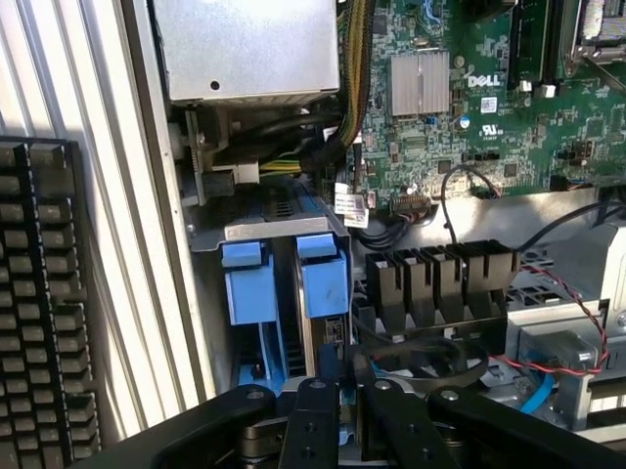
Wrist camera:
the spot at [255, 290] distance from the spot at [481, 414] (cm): 10.8
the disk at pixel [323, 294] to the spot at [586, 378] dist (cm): 15.6
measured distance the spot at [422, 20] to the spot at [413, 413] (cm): 28.1
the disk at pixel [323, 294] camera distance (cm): 17.9
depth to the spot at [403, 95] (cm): 28.1
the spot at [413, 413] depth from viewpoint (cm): 8.9
